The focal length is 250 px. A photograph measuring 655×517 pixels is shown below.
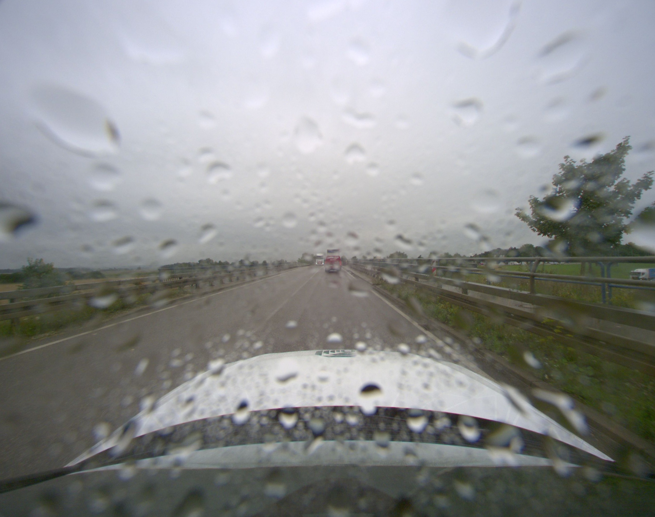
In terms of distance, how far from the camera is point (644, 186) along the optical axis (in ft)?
32.1

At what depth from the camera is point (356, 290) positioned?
11.5 meters

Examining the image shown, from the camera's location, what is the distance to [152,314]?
686 cm

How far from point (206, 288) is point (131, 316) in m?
5.51

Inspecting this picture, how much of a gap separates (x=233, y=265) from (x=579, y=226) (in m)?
20.3

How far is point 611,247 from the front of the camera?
1050cm

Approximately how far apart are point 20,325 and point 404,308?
9703 mm

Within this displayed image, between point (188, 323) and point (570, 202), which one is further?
point (570, 202)

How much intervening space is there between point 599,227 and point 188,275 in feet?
61.4

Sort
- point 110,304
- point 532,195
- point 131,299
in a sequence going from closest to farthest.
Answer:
point 110,304
point 131,299
point 532,195

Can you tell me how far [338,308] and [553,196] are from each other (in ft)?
38.9

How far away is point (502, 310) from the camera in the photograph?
433cm

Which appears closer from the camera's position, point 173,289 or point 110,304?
point 110,304

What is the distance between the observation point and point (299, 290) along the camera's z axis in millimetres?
11817

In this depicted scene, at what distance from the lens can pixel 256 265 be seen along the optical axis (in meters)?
24.7

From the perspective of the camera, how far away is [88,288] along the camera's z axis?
6.58 meters

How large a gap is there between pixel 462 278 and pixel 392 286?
4027mm

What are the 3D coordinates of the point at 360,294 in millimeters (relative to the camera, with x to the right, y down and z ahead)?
(1210, 1563, 10333)

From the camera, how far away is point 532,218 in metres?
12.9

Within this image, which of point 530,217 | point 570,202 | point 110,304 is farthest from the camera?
point 530,217

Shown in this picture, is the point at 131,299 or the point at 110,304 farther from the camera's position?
the point at 131,299

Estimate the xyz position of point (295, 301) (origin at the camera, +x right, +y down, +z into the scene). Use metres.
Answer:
(-1.33, 1.57, 8.79)

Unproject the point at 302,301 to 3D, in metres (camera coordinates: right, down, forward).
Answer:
(-1.08, 1.57, 8.86)
